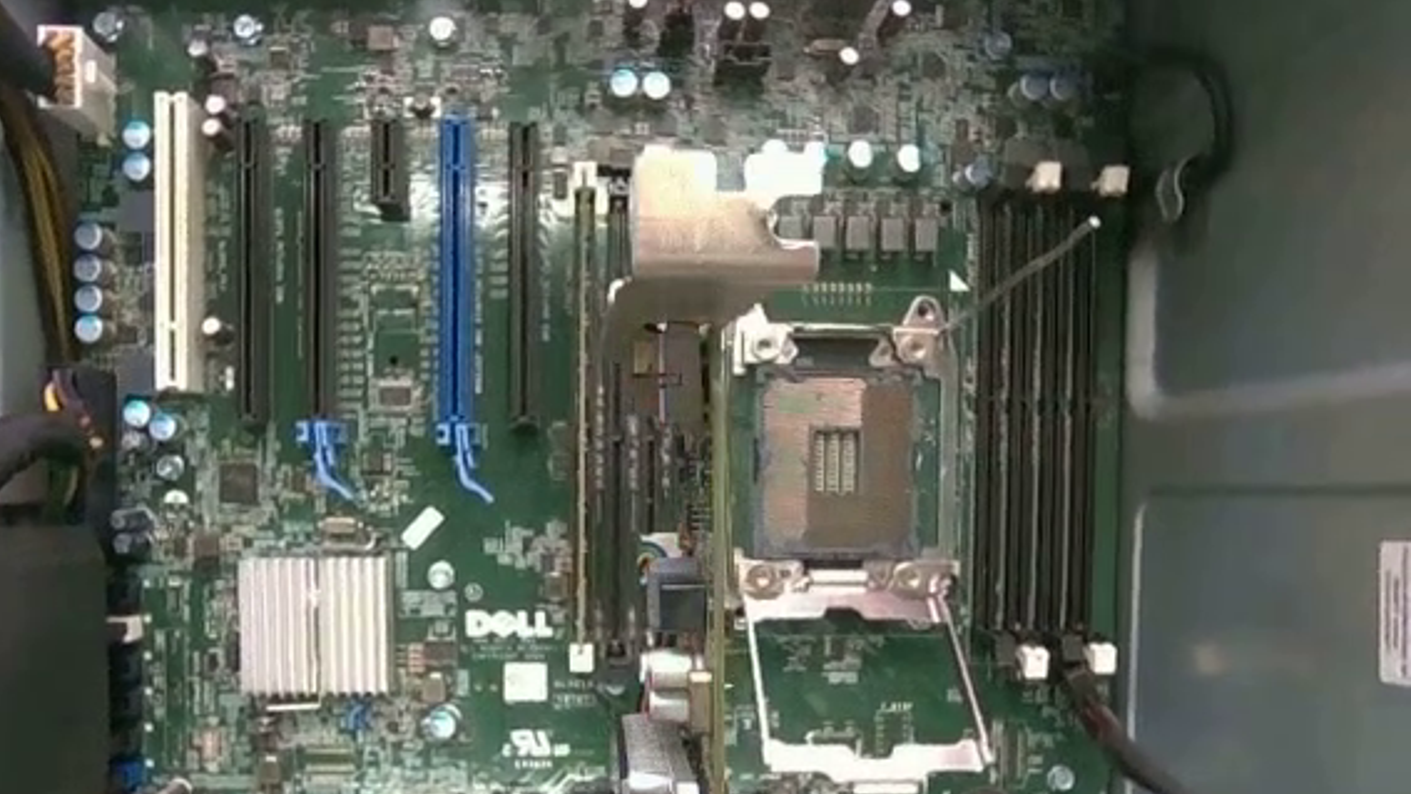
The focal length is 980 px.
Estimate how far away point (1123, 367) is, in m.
0.308
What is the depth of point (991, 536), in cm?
30.3
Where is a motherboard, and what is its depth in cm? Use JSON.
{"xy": [441, 543], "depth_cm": 30.1}
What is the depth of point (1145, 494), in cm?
29.6
